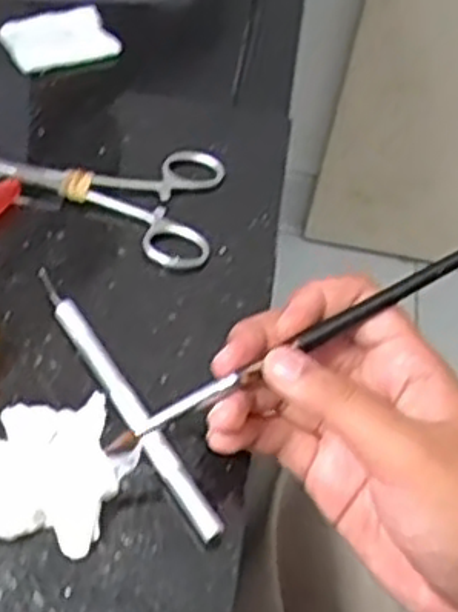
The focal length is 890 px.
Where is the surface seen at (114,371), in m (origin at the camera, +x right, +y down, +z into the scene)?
(-0.043, 0.025, 0.332)

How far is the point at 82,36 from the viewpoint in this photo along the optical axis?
52.1 centimetres

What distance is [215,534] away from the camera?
0.970 feet

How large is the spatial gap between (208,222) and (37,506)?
16.2 cm

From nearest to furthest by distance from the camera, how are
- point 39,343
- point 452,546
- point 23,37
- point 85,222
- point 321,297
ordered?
point 452,546 < point 321,297 < point 39,343 < point 85,222 < point 23,37

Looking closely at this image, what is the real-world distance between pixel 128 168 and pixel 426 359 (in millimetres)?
179

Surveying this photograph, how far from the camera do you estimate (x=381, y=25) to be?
1304 millimetres

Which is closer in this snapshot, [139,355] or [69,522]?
[69,522]

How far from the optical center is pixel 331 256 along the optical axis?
4.988 ft

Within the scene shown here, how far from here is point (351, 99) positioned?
135.5 cm

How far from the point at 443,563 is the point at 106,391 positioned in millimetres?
133

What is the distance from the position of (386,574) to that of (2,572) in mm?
130

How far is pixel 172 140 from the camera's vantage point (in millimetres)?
434

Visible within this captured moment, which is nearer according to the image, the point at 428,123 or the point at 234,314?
the point at 234,314

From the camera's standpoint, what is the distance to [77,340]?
1.128ft

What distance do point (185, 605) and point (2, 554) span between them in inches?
2.43

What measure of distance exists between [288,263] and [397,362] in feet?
4.059

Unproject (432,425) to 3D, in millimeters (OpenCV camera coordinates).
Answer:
(65, 38, 287)

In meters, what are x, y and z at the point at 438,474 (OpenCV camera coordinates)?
(0.064, 0.052, 0.276)

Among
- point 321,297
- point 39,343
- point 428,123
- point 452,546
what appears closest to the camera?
point 452,546

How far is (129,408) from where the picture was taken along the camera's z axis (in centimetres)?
32.4

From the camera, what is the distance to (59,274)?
37.0 cm

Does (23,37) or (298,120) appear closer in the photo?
(23,37)
